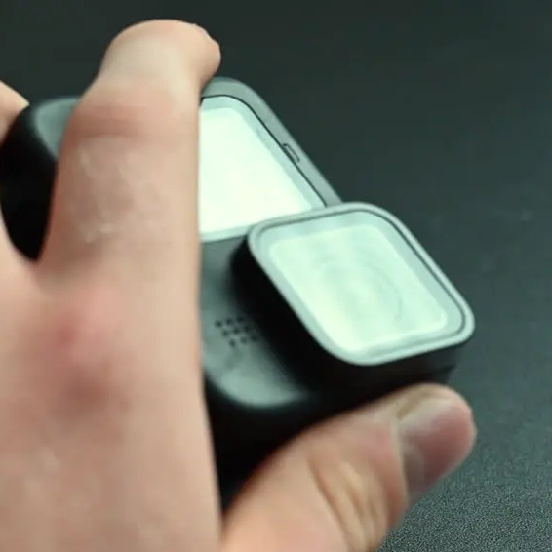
Q: Find the distance between the action camera and the camera. Roughly is fine. Reply in plain English.
A: 25 cm, roughly.
Q: Give me the range from the camera to pixel <302, 269>. Roughly is fine. Reply in plain English.
A: Roughly 26 cm.
Q: Report the depth value at pixel <333, 291>. Roughly is fine. Reply in plain English.
A: About 25 cm.
Q: Check whether the distance from the camera to the square lens cover is below 50 cm. Return a boolean.
A: True
Q: how far is it pixel <302, 269> to pixel <180, 278>
Roughly is fine. Reply in plain English.
A: About 3 cm, straight-line.
Q: Taking 37 cm as the threshold, is pixel <180, 278> beyond it from the camera? Return a boolean.
A: False
Q: Any idea how far pixel <333, 291> is from pixel <52, 283>? Roughly is fine. Reply in plain English.
A: Somewhere around 4 cm.
Q: Range to pixel <52, 283>? Roughly is fine. Reply in plain English.
A: Depth: 23 cm.
